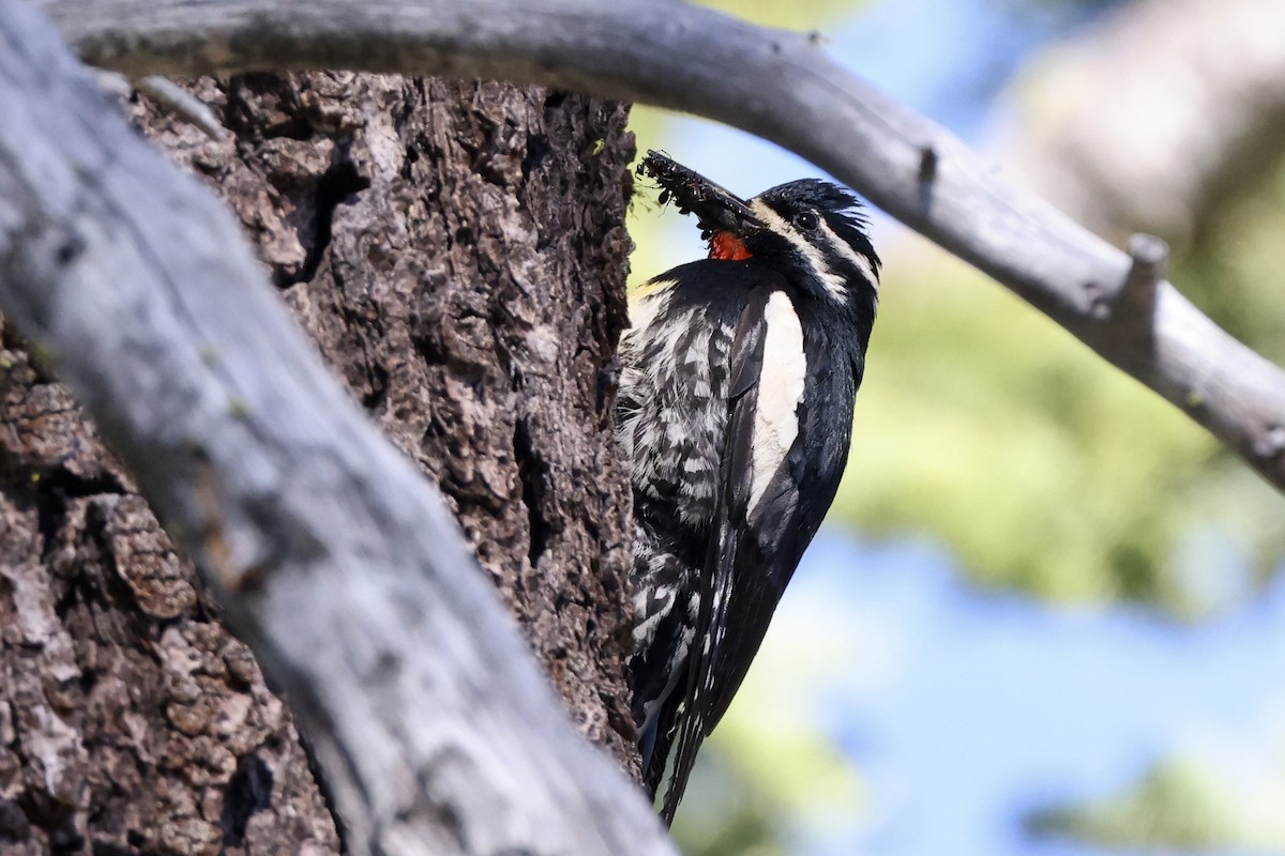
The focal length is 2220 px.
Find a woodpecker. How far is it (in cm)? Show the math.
Position in the image: (735, 433)
Edges: (663, 814), (782, 187)
Size in pixels = √((782 - 663)² + (814 - 187)²) = 638 px
True size ≈ 16.0 cm
Depth = focal length × true size / size in pixels = 2220 × 16.0 / 638 = 55.7 cm
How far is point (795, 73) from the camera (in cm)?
32.0
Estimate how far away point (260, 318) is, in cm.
30.2
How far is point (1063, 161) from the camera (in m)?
0.725
